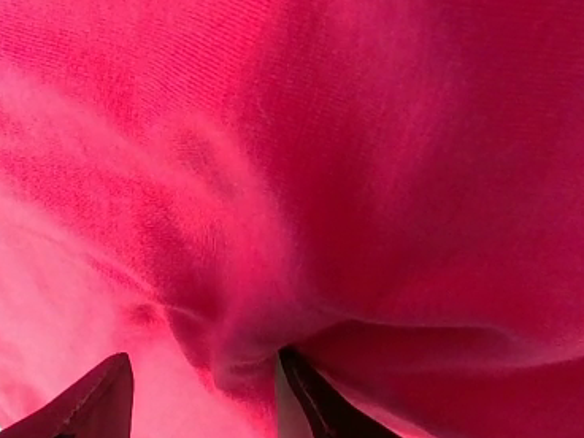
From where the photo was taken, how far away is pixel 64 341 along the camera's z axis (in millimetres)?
195

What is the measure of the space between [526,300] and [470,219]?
0.053ft

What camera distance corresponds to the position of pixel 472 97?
0.082m

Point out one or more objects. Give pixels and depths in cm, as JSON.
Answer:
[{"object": "shirt", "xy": [240, 102], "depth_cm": 9.6}]

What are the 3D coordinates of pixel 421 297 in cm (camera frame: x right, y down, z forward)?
(2.1, 1.3, 10.5)

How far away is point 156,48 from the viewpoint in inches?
3.90

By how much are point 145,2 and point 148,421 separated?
0.492 feet

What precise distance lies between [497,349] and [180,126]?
0.066 m

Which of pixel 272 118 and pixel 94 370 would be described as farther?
pixel 94 370

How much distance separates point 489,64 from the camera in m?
0.078

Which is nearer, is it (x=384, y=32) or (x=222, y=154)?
(x=384, y=32)

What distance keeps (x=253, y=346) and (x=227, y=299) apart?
13 millimetres

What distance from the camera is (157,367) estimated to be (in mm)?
174

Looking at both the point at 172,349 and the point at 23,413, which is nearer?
the point at 172,349

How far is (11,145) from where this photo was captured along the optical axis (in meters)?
0.130

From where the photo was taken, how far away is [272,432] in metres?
0.169

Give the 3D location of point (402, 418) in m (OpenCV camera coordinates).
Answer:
(0.024, 0.043, 0.134)

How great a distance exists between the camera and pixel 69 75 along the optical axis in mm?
109
